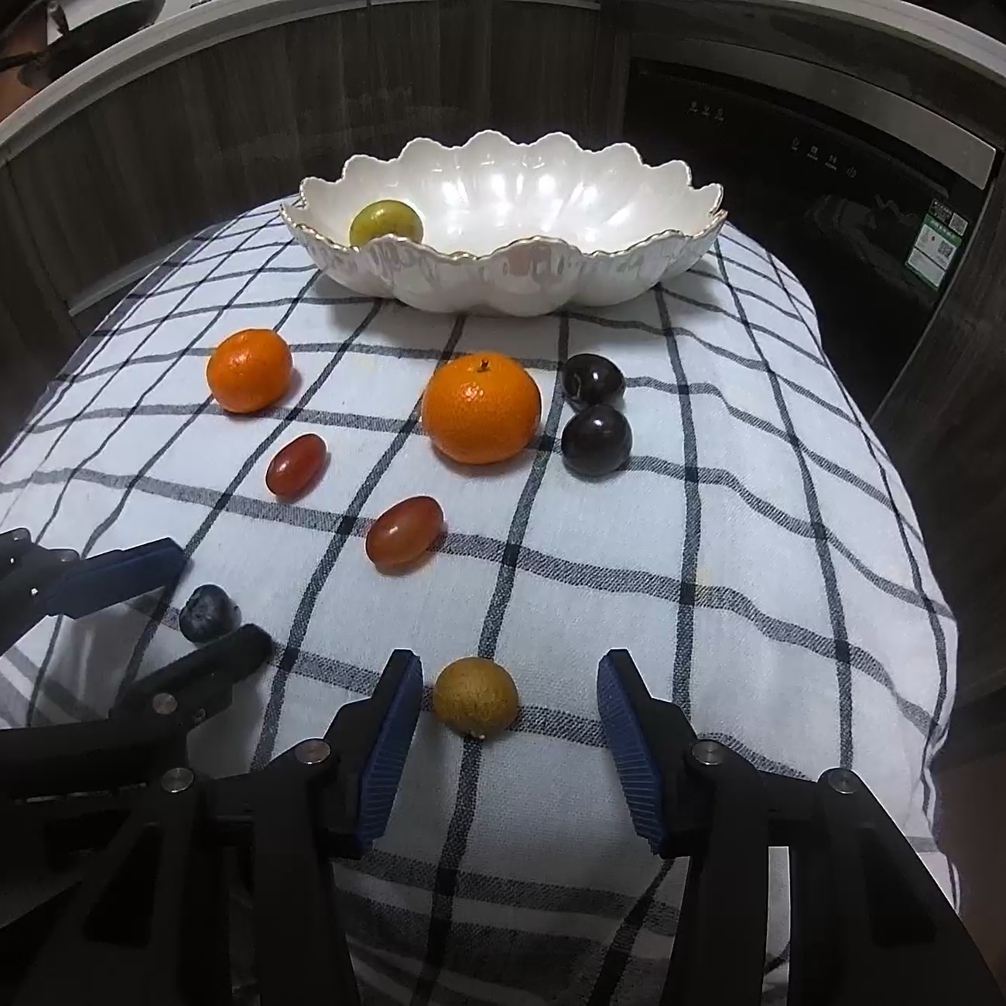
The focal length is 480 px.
In the OpenGL convention, where the camera looks down the negative z axis, which object has a z value nearer to zero, the green fruit seen at <379, 218> or the small brown-speckled fruit seen at <473, 693>? the small brown-speckled fruit
When painting this scene from back to front, would the green fruit seen at <379, 218> be painted before the small brown-speckled fruit seen at <473, 693>? yes
If y coordinates were measured upward from the bottom edge of the photo, which of the green fruit seen at <379, 218> or the small brown-speckled fruit seen at <473, 693> would have the larger y? the green fruit
